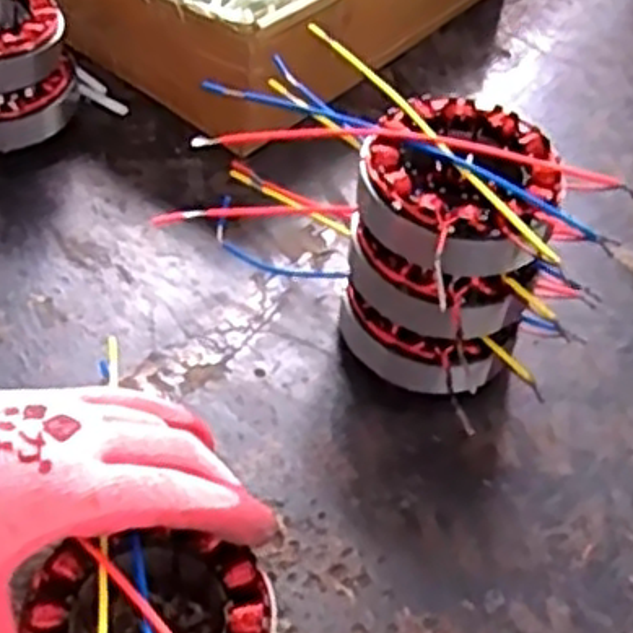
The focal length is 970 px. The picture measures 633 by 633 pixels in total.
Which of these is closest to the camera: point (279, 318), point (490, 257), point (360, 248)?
point (490, 257)

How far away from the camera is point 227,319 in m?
0.490

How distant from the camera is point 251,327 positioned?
1.610ft

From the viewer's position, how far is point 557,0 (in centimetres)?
72.1

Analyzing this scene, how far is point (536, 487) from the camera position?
445 mm

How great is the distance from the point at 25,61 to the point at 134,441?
24.3 centimetres

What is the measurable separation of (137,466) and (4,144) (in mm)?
263

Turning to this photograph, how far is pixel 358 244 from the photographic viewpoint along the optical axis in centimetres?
44.0

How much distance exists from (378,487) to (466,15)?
0.399 m

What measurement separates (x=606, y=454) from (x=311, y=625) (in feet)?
0.525

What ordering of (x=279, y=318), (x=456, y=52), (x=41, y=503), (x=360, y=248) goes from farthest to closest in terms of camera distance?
(x=456, y=52) > (x=279, y=318) > (x=360, y=248) > (x=41, y=503)

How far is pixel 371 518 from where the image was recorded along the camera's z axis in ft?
1.410

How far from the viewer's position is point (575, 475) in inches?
17.75

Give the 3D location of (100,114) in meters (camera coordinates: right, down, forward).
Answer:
(-0.130, -0.121, 0.576)

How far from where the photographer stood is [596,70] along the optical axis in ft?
2.187

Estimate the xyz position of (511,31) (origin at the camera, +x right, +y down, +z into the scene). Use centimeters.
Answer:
(14.3, -20.8, 68.8)

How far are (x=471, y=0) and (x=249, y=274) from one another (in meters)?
0.314

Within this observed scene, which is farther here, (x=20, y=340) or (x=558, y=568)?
(x=20, y=340)

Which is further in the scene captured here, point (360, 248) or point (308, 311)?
point (308, 311)

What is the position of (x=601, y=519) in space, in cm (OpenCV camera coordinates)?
(12.5, 8.8, 43.8)

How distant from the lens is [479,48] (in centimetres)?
66.7

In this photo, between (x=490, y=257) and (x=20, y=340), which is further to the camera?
(x=20, y=340)

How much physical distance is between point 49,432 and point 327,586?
0.437 ft
